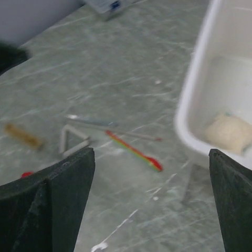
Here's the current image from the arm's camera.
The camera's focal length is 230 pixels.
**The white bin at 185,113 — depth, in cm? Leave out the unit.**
29.9

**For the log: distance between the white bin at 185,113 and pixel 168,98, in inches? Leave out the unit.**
8.4

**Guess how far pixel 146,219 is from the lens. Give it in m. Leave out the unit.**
0.427

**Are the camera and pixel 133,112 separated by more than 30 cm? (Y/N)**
Y.

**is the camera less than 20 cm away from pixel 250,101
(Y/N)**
N.

